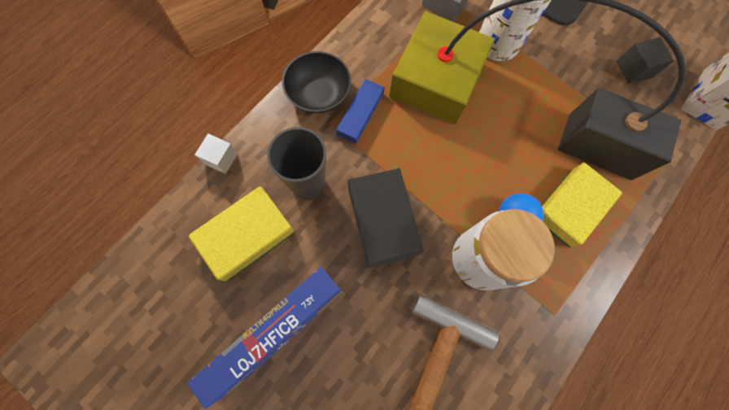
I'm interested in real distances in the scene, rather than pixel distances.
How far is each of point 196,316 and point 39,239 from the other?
1088 millimetres

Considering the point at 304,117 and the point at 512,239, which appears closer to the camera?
the point at 512,239

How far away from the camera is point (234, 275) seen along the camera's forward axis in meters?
0.508

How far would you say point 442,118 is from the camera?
57.9 cm

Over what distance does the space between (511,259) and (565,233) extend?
0.159 metres

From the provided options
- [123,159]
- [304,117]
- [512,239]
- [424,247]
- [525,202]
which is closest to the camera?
[512,239]

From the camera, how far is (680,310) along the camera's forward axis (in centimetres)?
119.7

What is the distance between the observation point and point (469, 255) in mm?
442

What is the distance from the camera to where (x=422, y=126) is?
0.579 meters

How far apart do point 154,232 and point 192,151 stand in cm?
86.1

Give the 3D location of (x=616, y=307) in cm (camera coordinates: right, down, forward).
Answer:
(80.2, 32.5, 119.5)

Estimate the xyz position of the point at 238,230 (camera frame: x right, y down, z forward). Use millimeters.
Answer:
(-166, 34, 495)

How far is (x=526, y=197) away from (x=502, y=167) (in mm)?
81

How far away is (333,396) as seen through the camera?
0.476 metres

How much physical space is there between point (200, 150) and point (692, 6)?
855 millimetres

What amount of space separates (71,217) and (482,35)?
1352 mm

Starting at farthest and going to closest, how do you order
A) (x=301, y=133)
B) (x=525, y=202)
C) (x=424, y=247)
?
(x=424, y=247) → (x=525, y=202) → (x=301, y=133)

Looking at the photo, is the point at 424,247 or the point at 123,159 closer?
the point at 424,247

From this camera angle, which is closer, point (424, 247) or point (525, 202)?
point (525, 202)

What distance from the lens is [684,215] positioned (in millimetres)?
1282

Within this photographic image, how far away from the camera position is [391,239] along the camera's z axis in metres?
0.481

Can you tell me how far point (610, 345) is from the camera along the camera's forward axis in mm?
1164

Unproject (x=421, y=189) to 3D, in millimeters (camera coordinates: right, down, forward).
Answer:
(84, -23, 552)
